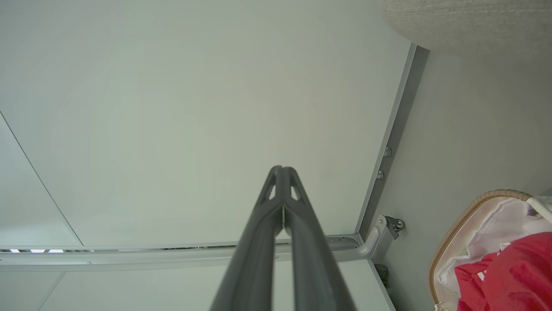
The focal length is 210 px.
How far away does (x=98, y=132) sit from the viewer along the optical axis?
24.10 inches

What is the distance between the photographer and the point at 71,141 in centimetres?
61.2

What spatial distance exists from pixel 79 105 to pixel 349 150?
32.53 inches

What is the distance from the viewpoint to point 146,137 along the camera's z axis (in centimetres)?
63.7

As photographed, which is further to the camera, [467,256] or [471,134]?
[471,134]

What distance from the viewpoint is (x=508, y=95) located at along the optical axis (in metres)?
0.399

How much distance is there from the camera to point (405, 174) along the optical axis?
0.717 meters

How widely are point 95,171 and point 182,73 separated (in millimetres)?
444

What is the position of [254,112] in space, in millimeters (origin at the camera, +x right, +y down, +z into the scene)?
(-65, -127, 641)

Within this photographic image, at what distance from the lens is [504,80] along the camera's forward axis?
1.330ft

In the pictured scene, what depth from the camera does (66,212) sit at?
74.3 centimetres

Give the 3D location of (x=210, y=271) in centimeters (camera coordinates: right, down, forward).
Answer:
(-23.6, 42.2, 76.2)

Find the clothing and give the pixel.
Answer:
(513, 277)

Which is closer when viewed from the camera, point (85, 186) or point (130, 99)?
point (130, 99)

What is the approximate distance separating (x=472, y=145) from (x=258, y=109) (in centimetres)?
54.8

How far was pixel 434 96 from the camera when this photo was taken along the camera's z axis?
0.591m

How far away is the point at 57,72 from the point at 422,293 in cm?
121.9

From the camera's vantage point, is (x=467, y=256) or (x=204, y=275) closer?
(x=467, y=256)
